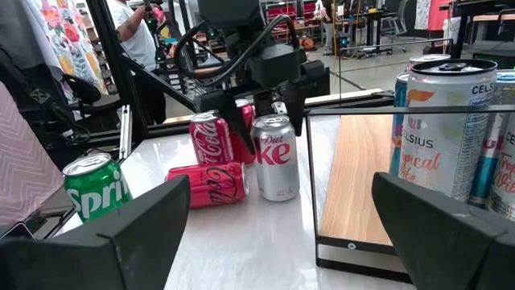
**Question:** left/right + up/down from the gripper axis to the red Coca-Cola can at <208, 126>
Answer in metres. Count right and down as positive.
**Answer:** (-0.087, 0.063)

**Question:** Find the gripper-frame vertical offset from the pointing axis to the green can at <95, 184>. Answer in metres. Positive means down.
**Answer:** 0.098

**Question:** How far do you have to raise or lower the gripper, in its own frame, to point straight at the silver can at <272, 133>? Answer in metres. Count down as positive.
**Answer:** 0.053

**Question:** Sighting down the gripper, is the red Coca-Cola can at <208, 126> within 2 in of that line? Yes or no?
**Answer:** No.

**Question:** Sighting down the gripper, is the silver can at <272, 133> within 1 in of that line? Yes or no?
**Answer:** No.

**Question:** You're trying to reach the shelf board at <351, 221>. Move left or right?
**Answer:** right

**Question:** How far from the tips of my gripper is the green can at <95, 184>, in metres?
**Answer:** 0.290

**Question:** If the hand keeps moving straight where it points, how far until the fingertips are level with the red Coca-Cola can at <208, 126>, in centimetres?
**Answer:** 31.0

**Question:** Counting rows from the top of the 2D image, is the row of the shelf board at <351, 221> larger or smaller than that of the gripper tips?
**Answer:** Larger.

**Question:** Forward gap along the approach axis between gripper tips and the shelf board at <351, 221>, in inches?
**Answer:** 5.5

